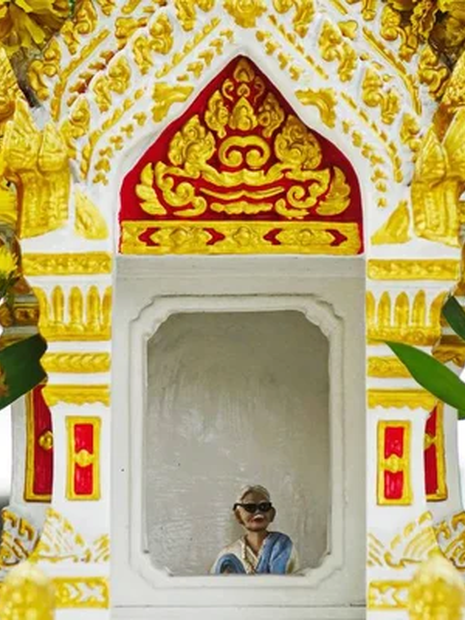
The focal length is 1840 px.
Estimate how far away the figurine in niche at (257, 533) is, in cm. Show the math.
Edge pixels: (254, 484), (254, 574)
Real span ≈ 23.3 cm
Span in the image = 574 − 484 = 90 px
Depth = focal length × real span / span in the image = 1840 × 23.3 / 90 = 476.4 cm
